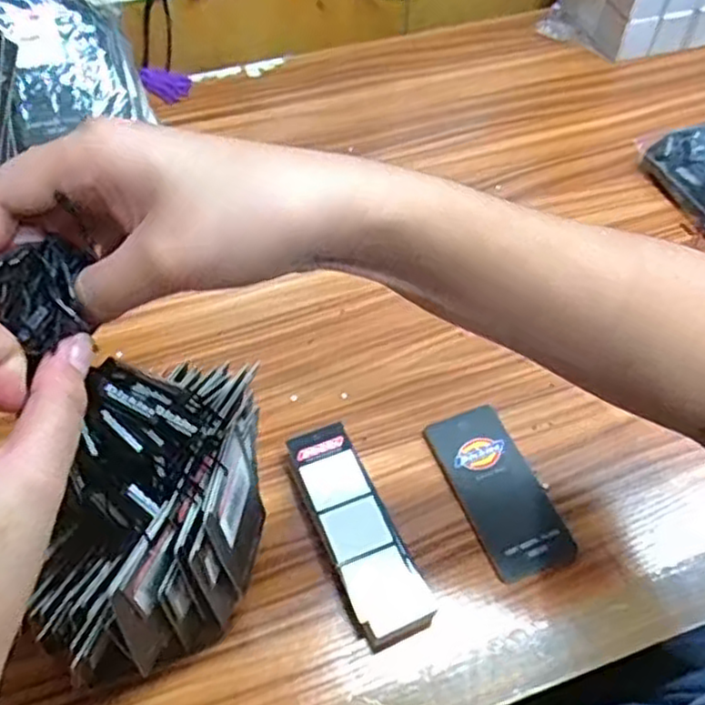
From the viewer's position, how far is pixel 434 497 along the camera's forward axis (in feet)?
1.461

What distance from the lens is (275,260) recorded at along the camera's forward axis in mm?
235

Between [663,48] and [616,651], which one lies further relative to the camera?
[663,48]

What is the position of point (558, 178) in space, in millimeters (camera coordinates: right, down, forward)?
(184, -155, 634)

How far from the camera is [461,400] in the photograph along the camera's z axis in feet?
1.589

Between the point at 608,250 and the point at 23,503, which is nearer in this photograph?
the point at 23,503

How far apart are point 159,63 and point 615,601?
612 mm

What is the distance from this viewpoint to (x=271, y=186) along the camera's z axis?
0.231 meters

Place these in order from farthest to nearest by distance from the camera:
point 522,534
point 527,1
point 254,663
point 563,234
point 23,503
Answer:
1. point 527,1
2. point 522,534
3. point 254,663
4. point 563,234
5. point 23,503

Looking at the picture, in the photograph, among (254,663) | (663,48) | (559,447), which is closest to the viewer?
(254,663)

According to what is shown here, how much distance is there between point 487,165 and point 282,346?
272mm

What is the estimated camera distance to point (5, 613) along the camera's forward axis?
0.638 feet

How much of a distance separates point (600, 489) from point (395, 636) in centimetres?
16.2

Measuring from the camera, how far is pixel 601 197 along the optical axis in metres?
0.620

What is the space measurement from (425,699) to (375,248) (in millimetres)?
255

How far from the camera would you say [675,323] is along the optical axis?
287 millimetres

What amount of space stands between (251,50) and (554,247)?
560mm

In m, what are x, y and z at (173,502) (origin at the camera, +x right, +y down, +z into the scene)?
(-0.073, 0.061, 0.288)

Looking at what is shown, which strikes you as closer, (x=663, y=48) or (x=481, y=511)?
(x=481, y=511)

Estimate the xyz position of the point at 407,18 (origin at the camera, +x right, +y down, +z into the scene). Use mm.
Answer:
(59, -359, 765)

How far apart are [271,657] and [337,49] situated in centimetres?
57.8

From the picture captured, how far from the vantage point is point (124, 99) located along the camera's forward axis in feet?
1.852

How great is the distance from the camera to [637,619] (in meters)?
0.405
